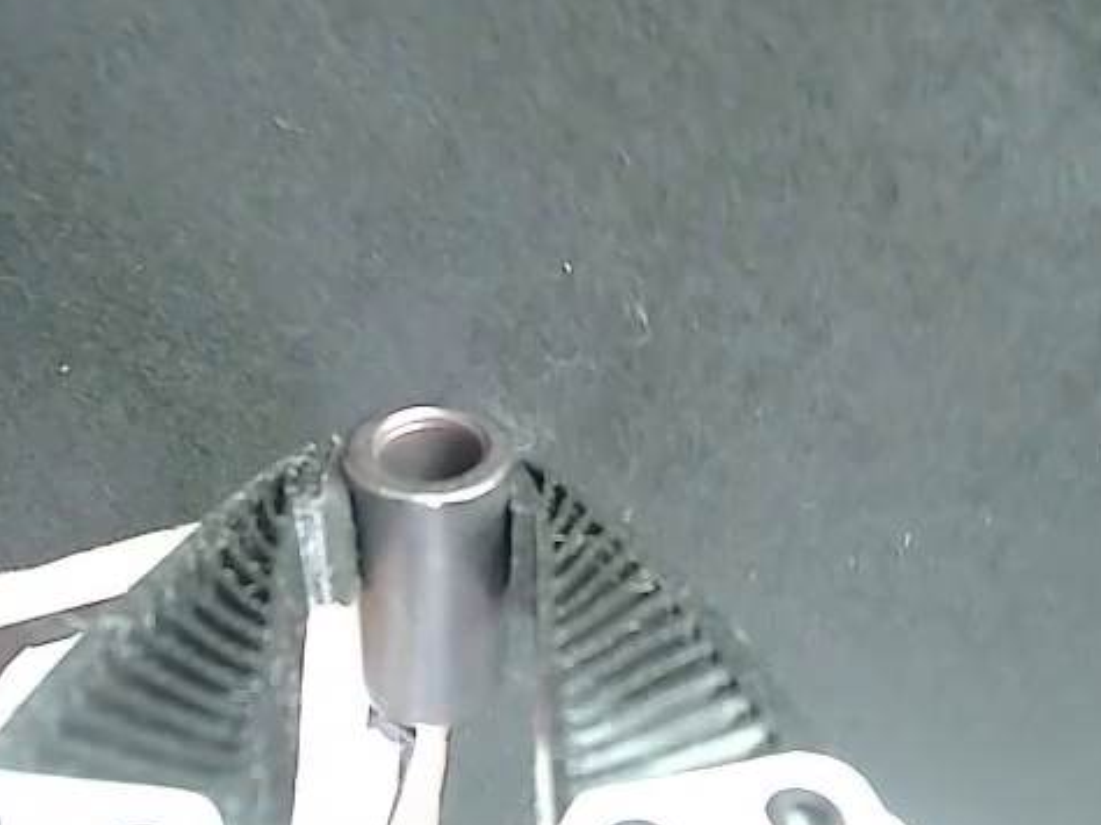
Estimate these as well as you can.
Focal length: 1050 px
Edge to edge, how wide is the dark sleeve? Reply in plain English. Probably around 1.8 centimeters.
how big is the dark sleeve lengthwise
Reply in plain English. I make the dark sleeve about 4.1 centimeters.
